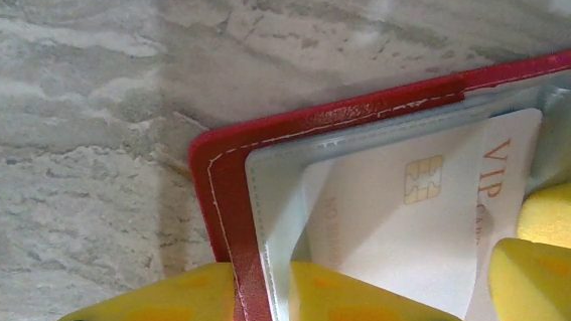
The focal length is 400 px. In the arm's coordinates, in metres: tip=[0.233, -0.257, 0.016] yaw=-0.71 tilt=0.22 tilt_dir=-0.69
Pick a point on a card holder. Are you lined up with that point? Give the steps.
Card holder: at (329, 114)
Where the gripper would land: (259, 284)
Offset right in the picture: about 0.014 m
Offset up in the picture: about 0.041 m
Picture right, in the arm's axes = (cos(yaw), sin(yaw)) = (cos(-0.71), sin(-0.71)) = (0.758, -0.652)
Picture up, in the arm's axes = (-sin(yaw), cos(yaw)) = (0.652, 0.758)
Move = offset right * picture right + offset up * picture up = 0.014 * (0.758, -0.652) + 0.041 * (0.652, 0.758) = (0.037, 0.022) m
Target = tip + move = (0.233, -0.257) + (0.037, 0.022) = (0.270, -0.235) m
Length of the move = sqrt(0.037^2 + 0.022^2) = 0.043 m
Lined up (within 0.02 m)? 0.043 >= 0.02, so no
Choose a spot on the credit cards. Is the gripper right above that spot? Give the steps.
Credit cards: at (400, 215)
Where the gripper would land: (259, 284)
Offset right in the picture: about 0.032 m
Offset up in the picture: about 0.016 m
Picture right, in the arm's axes = (cos(yaw), sin(yaw)) = (cos(-0.71), sin(-0.71)) = (0.758, -0.652)
Picture up, in the arm's axes = (-sin(yaw), cos(yaw)) = (0.652, 0.758)
Move = offset right * picture right + offset up * picture up = 0.032 * (0.758, -0.652) + 0.016 * (0.652, 0.758) = (0.035, -0.009) m
Target = tip + move = (0.233, -0.257) + (0.035, -0.009) = (0.268, -0.266) m
Length of the move = sqrt(0.035^2 + (-0.009)^2) = 0.036 m
Lined up (within 0.02 m)? 0.036 >= 0.02, so no
